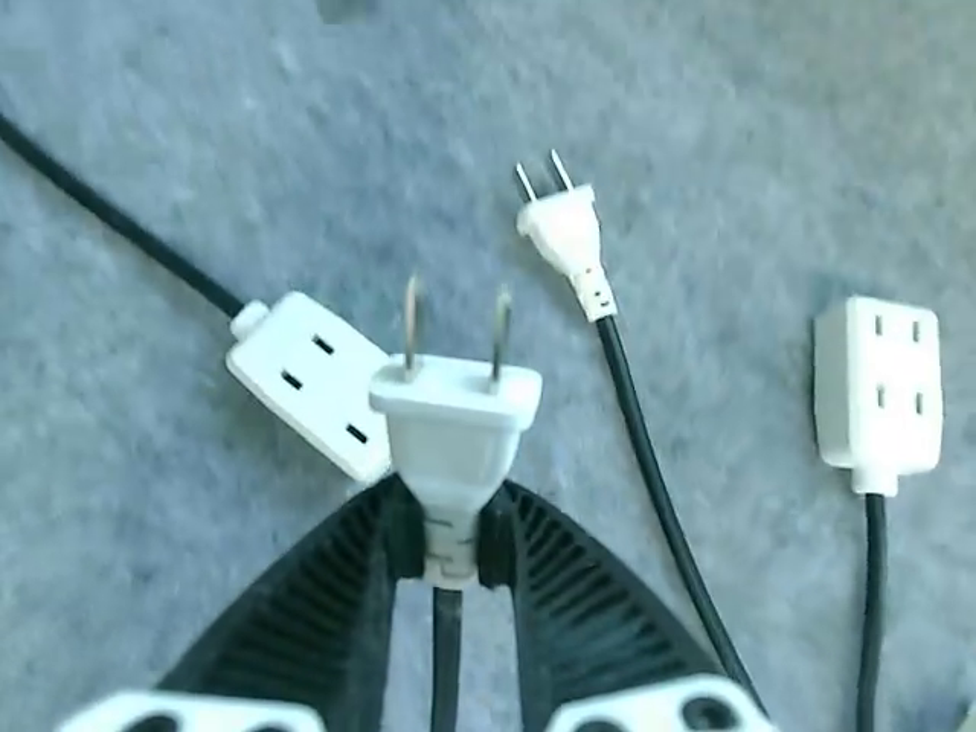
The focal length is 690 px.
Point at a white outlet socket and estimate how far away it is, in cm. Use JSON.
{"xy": [311, 382], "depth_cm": 17.3}
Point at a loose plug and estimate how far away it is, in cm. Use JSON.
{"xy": [566, 234], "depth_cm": 20.5}
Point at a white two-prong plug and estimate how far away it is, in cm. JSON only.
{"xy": [456, 415], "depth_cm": 10.9}
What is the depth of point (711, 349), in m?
0.213
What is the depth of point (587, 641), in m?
0.089
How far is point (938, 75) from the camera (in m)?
0.249
